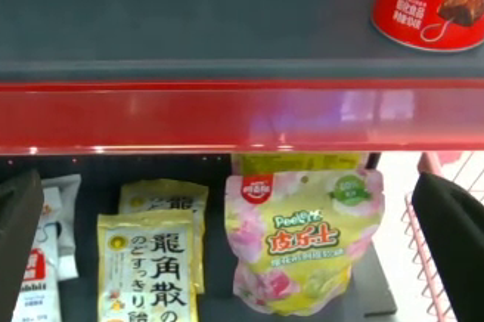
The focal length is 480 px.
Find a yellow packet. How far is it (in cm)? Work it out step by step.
Pixel: (146, 240)
Edge pixels: (100, 281), (190, 275)
Size in the image = √((190 − 100)² + (281 − 275)²) = 90 px
Actual size ≈ 12.3 cm
Depth = focal length × actual size / size in the image = 480 × 12.3 / 90 = 65.6 cm
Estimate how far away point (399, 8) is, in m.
0.272
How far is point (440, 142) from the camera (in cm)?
28.8
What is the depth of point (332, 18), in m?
0.299
